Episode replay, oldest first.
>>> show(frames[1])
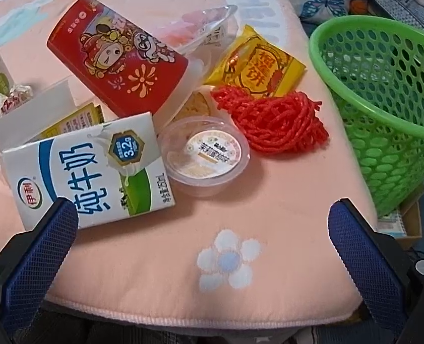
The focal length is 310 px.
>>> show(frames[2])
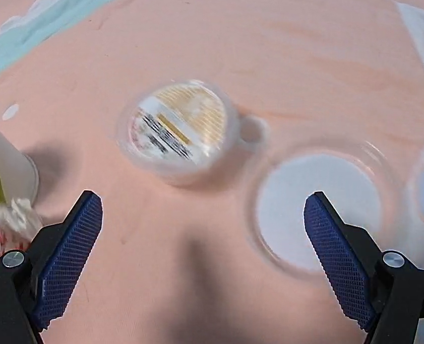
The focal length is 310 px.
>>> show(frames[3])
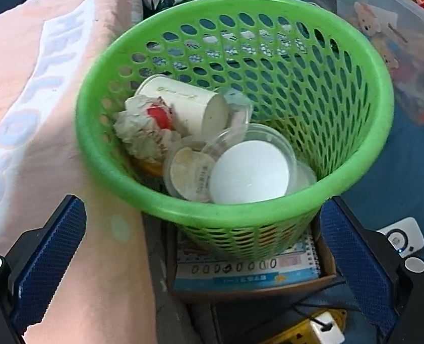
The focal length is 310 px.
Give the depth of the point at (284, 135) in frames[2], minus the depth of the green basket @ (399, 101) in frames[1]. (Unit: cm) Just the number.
-27.1

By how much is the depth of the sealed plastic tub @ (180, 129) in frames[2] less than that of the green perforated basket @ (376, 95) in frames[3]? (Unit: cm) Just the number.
3.5

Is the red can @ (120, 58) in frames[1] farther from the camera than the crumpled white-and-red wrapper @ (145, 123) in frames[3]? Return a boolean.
false

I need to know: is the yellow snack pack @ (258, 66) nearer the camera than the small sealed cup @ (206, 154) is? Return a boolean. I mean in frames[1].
false

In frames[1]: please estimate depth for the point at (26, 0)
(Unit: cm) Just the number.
58.2

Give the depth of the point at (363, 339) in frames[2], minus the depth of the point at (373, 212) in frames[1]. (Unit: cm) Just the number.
-9.7

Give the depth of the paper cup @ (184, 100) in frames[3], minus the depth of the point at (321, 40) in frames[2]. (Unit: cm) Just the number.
4.3

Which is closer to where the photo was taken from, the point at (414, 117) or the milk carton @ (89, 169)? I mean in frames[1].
milk carton @ (89, 169)

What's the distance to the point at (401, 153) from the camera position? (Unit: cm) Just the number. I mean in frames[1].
30.4

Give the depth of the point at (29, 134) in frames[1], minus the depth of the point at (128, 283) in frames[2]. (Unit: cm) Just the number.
10.9

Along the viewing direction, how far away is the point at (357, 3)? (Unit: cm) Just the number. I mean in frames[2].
27.9

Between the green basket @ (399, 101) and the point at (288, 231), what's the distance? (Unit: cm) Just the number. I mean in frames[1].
40.8

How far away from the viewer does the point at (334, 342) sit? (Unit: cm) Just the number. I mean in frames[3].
31.4

